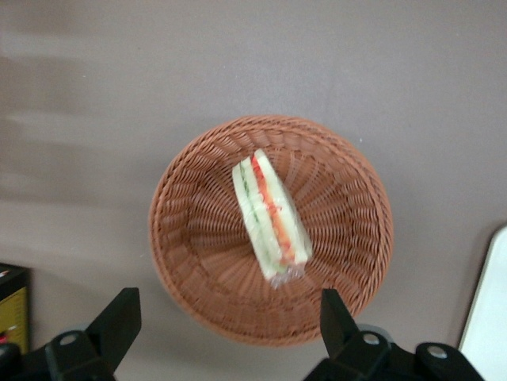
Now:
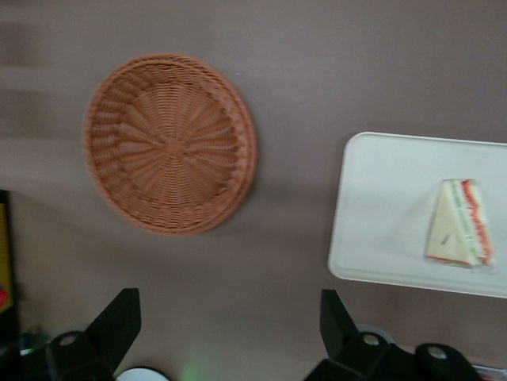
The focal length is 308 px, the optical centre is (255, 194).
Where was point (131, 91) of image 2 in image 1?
[217, 157]
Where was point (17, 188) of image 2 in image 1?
[44, 266]
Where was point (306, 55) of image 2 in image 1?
[453, 121]
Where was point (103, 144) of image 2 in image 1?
[173, 223]
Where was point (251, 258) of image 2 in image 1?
hidden
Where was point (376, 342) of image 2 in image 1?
on the gripper
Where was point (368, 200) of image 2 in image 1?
out of view
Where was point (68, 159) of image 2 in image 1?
[116, 234]
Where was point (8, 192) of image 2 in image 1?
[32, 270]
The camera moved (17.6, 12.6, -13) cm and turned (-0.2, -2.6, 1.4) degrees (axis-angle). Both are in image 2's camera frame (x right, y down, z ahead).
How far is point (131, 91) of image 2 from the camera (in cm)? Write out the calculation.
In image 1: (217, 157)
Lens distortion: small
Without the rotation = (217, 157) rotated by (0.2, 2.6, -1.4) degrees = (230, 157)
Disparity in x = 230 − 131 = 99 px
Pixels from centre = 230 − 255 = -25 px
Depth = (focal length × move right − pixels from centre × move ahead) ÷ disparity = (308 × 17.6 − (-25) × (-13)) ÷ 99 = (5420.8 − 325) ÷ 99 = 5095.8 ÷ 99 = 51.5 cm
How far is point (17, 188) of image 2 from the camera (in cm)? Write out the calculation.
In image 1: (44, 266)
Lens distortion: small
Without the rotation = (44, 266) rotated by (0.2, 2.6, -1.4) degrees = (66, 268)
Disparity in y = 268 − 188 = 80 px
Pixels from centre = 268 − 194 = 74 px
Depth = (focal length × move down − pixels from centre × move ahead) ÷ disparity = (308 × 12.6 − 74 × (-13)) ÷ 80 = (3880.8 − (-962)) ÷ 80 = 4842.8 ÷ 80 = 60.5 cm
